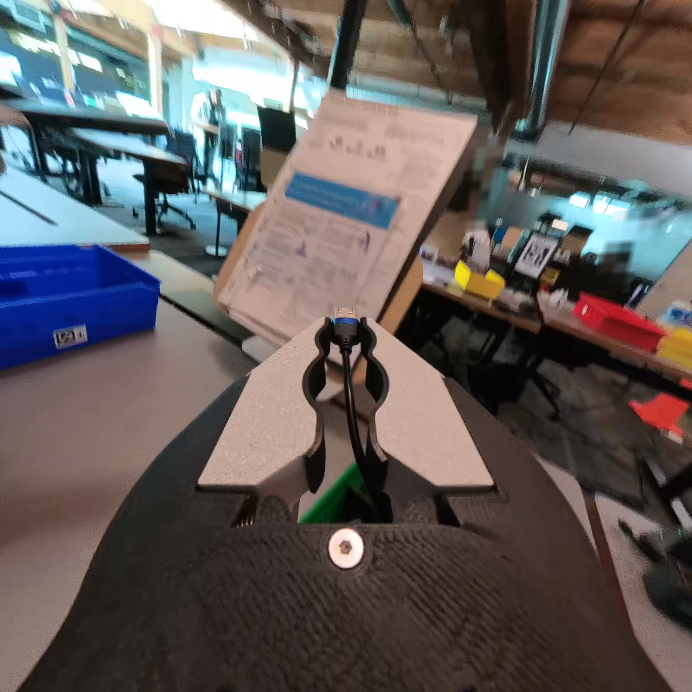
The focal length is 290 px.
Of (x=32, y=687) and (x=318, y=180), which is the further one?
(x=318, y=180)

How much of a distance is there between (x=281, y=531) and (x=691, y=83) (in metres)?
6.95

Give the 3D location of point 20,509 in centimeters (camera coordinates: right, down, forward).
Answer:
(-31.6, 15.9, 28.2)

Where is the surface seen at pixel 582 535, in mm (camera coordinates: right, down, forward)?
(45, 36, 55)

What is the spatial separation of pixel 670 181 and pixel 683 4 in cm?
339.1

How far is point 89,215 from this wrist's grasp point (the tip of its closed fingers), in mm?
1221

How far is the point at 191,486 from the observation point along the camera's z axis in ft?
0.21

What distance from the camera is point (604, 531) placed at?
45.5 centimetres

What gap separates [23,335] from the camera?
1.322ft

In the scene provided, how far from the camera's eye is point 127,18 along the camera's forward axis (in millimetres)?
4650

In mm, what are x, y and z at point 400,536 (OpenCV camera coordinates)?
(10, 34, 51)

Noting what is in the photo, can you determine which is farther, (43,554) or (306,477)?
(43,554)

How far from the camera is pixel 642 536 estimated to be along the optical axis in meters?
0.45

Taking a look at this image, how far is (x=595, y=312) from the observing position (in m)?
1.43

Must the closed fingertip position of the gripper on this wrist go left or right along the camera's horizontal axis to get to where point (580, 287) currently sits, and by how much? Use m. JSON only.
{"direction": "right", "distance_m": 1.654}

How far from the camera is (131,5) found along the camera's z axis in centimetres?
460.7

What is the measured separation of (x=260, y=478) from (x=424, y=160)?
1.716 feet

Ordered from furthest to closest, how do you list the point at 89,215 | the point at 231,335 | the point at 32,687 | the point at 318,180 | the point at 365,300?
1. the point at 89,215
2. the point at 231,335
3. the point at 318,180
4. the point at 365,300
5. the point at 32,687

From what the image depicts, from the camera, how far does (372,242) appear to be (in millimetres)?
451

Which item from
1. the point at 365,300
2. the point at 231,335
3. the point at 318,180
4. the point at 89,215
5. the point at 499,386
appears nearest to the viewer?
the point at 365,300

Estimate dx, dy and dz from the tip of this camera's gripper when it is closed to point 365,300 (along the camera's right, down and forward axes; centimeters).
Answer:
(3.0, -5.6, 29.2)

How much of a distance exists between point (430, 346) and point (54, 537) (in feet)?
8.23

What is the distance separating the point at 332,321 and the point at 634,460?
2.76 m

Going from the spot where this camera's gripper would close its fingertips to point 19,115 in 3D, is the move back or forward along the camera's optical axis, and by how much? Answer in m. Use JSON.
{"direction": "forward", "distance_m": 0.040}

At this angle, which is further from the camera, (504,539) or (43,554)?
(43,554)

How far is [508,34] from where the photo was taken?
3258mm

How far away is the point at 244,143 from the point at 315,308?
287.2 cm
